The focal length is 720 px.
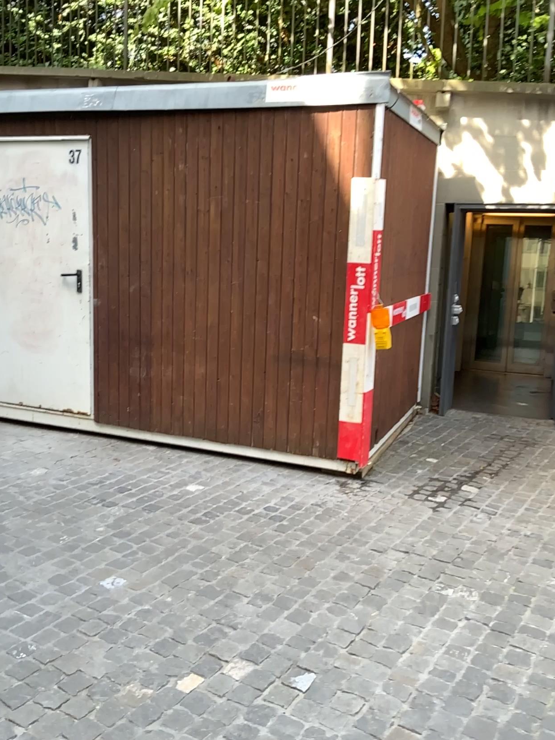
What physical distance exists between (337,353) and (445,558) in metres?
1.48

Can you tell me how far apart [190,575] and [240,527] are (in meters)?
0.59

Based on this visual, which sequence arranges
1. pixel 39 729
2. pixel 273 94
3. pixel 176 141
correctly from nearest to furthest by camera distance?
1. pixel 39 729
2. pixel 273 94
3. pixel 176 141

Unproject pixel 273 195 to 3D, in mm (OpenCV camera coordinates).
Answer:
(-21, -1104, 4512)

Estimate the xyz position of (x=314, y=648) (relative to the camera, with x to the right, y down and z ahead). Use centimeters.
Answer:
(14, 105, 272)

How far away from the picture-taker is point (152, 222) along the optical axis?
15.9 ft

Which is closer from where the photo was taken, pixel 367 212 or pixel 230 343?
pixel 367 212

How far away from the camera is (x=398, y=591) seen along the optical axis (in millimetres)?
3178

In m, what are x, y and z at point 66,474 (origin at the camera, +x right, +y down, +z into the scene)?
(-1.32, 0.65, 4.46)

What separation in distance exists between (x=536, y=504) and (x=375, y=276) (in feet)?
5.53

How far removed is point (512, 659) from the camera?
271 centimetres

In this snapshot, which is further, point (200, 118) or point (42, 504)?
point (200, 118)

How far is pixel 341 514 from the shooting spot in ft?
13.2

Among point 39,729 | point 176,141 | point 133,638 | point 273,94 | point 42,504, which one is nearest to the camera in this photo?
point 39,729

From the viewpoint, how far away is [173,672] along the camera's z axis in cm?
254

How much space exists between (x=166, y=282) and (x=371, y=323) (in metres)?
1.46

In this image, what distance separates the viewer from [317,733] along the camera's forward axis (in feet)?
7.42

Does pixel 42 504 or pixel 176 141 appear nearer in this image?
pixel 42 504

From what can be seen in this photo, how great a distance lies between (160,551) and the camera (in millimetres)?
3466

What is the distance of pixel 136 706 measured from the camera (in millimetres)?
2359

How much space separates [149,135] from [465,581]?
342 centimetres

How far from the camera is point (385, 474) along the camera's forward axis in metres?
4.74

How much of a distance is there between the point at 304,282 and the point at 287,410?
85 cm
